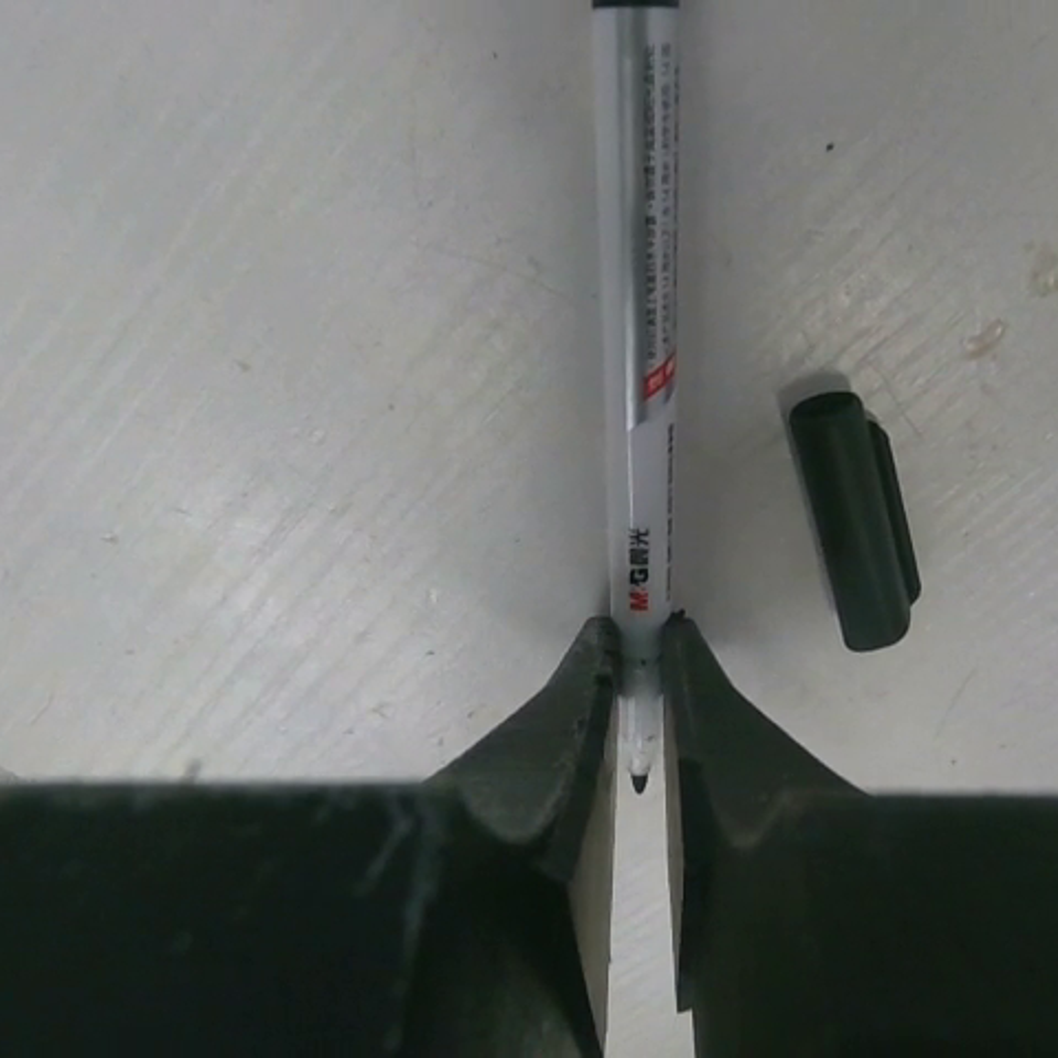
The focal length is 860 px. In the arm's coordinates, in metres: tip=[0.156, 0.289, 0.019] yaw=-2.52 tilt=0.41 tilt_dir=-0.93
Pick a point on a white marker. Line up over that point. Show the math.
White marker: at (635, 34)
Where the gripper would land: (643, 631)
Gap right in the picture ≈ -0.001 m
Gap up in the picture ≈ 0.092 m
Picture right, in the arm's axes = (cos(yaw), sin(yaw)) = (cos(-2.52), sin(-2.52)) = (-0.813, -0.582)
Picture up, in the arm's axes = (-sin(yaw), cos(yaw)) = (0.582, -0.813)
Move = gap right · picture right + gap up · picture up = -0.001 · (-0.813, -0.582) + 0.092 · (0.582, -0.813) = (0.054, -0.074) m
Target = tip + move = (0.156, 0.289) + (0.054, -0.074) = (0.210, 0.215) m
Length of the move = √(0.054² + (-0.074)²) = 0.092 m
Already lined up (within 0.02 m)? 0.092 ≥ 0.02, so no
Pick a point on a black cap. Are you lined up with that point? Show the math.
Black cap: at (840, 450)
Where the gripper would land: (643, 631)
Gap right in the picture ≈ 0.030 m
Gap up in the picture ≈ 0.038 m
Picture right, in the arm's axes = (cos(yaw), sin(yaw)) = (cos(-2.52), sin(-2.52)) = (-0.813, -0.582)
Picture up, in the arm's axes = (-sin(yaw), cos(yaw)) = (0.582, -0.813)
Move = gap right · picture right + gap up · picture up = 0.030 · (-0.813, -0.582) + 0.038 · (0.582, -0.813) = (-0.002, -0.048) m
Target = tip + move = (0.156, 0.289) + (-0.002, -0.048) = (0.154, 0.241) m
Length of the move = √((-0.002)² + (-0.048)²) = 0.048 m
Lined up (within 0.02 m)? 0.048 ≥ 0.02, so no
